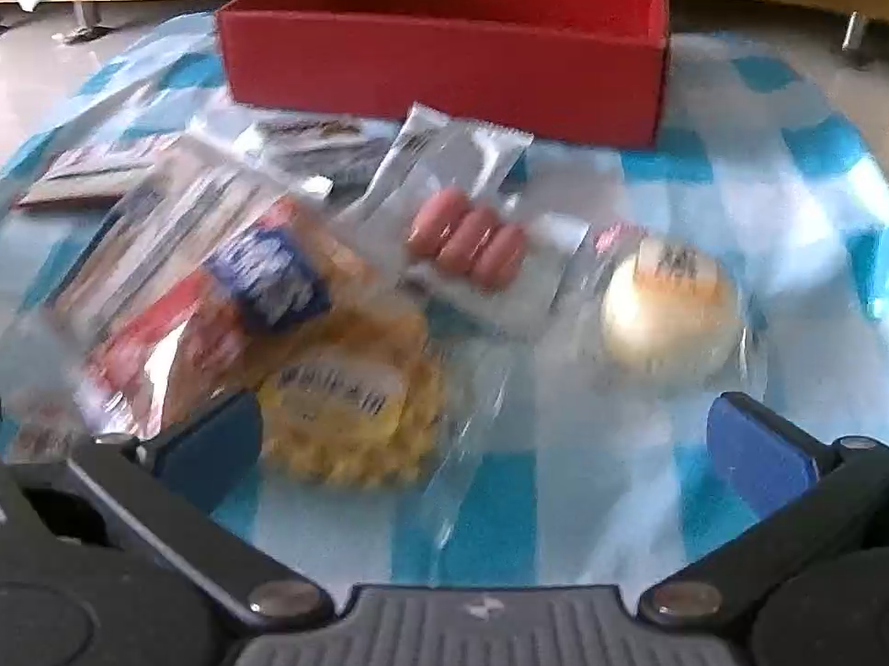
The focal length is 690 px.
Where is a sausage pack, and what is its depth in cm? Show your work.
Position in the image: (474, 233)
Endpoints: (383, 162), (568, 265)
Apparent size = sqrt((568 - 383)**2 + (265 - 162)**2) = 212 px
Physical size ~ 10.5 cm
Distance = focal length * physical size / apparent size = 690 * 10.5 / 212 = 34.2 cm
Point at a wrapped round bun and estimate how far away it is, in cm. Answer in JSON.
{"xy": [672, 302], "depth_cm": 26.2}
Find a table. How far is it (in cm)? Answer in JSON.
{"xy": [828, 169], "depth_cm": 37.6}
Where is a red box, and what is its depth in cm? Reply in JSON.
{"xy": [442, 68], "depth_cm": 39.3}
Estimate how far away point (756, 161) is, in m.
0.391
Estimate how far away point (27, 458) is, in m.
0.238
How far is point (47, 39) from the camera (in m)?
1.258
